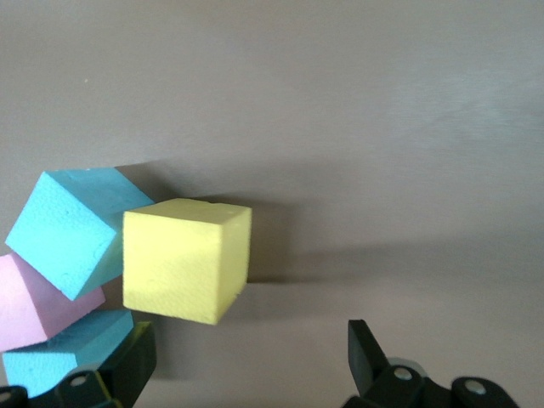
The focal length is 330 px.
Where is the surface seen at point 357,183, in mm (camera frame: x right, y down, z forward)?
(56, -15, 220)

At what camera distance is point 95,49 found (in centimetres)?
24.2

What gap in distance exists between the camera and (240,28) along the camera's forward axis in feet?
0.721

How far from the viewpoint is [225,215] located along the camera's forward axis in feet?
0.664

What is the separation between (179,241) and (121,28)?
0.550 ft

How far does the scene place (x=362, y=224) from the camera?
224 mm

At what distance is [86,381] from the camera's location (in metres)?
0.102

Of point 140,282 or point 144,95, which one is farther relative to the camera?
point 144,95

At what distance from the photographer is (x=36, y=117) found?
26.0cm

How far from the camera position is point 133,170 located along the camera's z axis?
251 mm

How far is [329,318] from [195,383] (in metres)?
0.126

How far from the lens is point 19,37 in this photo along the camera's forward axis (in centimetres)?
25.2

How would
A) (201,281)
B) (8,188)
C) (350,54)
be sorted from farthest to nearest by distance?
(8,188) → (350,54) → (201,281)

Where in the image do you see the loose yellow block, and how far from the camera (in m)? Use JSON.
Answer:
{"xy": [183, 259], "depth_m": 0.183}

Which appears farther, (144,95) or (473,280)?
(144,95)

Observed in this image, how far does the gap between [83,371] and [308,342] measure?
168mm

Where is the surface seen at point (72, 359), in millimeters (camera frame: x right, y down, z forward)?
(-130, 99, 210)

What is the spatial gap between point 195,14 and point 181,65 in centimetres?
3.4
